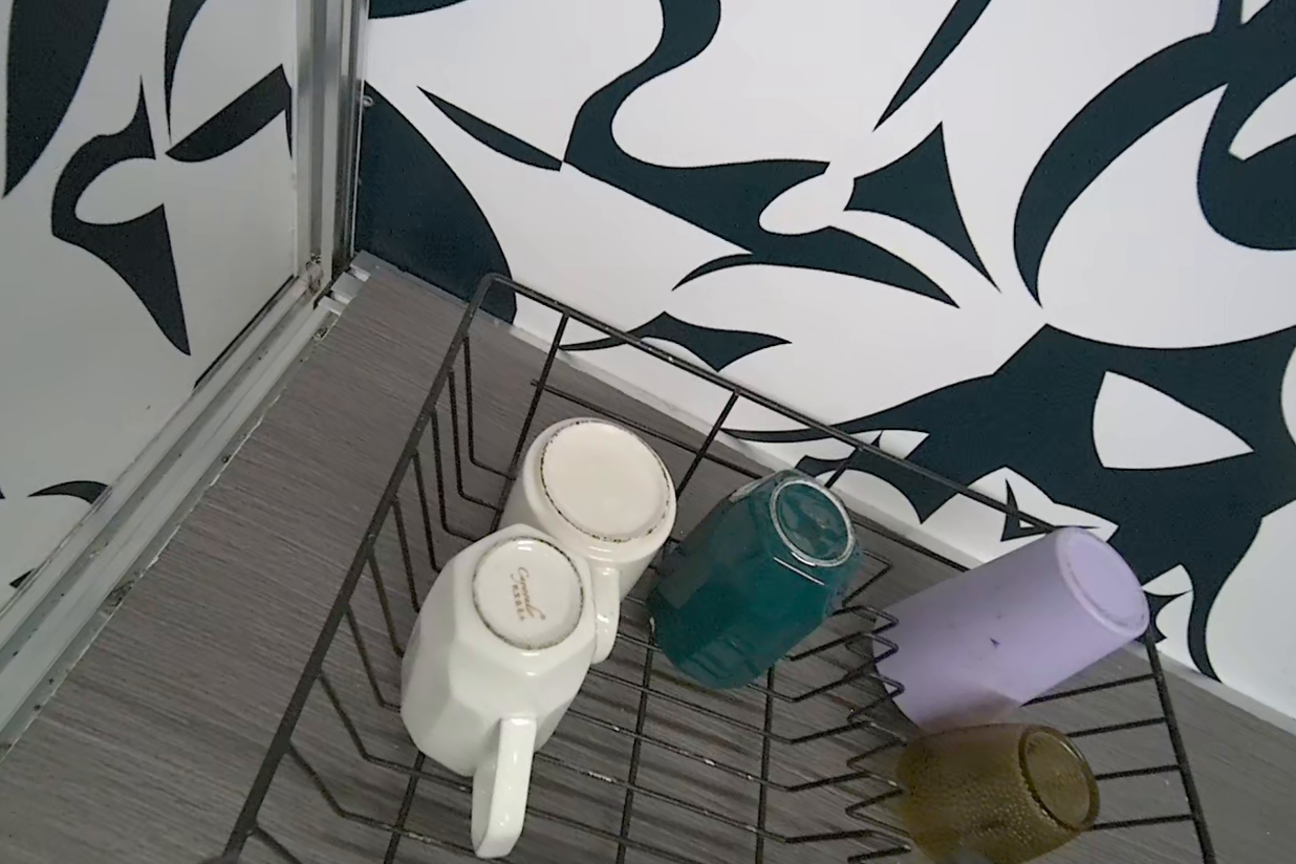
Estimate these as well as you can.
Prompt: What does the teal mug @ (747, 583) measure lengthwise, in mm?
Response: Approximately 126 millimeters.

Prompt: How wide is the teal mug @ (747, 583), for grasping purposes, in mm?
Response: I'd put it at 76 millimeters.

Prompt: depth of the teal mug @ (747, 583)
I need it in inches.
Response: Approximately 13.5 inches.

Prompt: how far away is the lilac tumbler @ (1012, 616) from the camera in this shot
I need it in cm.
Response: Its depth is about 38.1 centimeters.

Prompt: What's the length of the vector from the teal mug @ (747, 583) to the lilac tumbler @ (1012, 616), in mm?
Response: Straight line: 159 millimeters.

